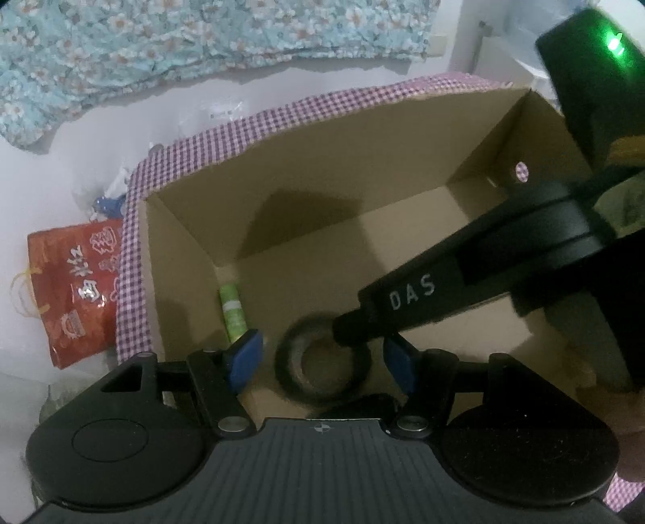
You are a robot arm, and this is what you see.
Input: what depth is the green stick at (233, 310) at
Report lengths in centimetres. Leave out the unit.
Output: 21.5
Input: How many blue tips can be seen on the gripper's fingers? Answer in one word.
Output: Two
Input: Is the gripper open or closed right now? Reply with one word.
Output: Open
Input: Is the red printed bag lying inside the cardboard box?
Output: No, the red bag is outside the box.
